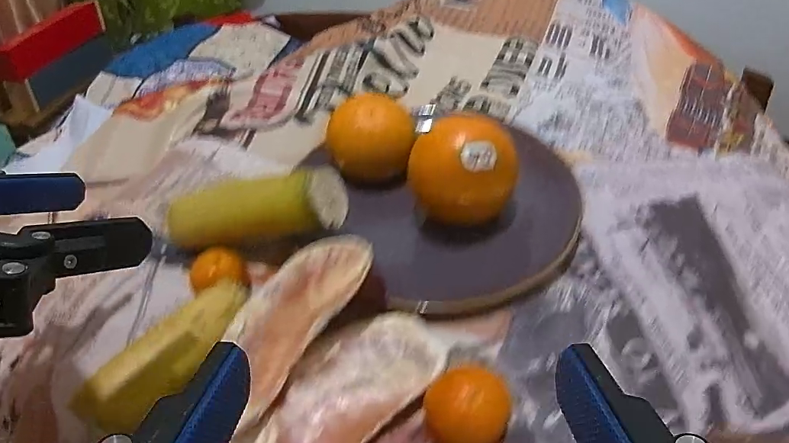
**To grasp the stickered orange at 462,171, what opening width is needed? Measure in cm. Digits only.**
6.5

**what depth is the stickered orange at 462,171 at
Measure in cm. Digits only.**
25.8

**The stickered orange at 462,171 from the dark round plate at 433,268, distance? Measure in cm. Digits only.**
5.7

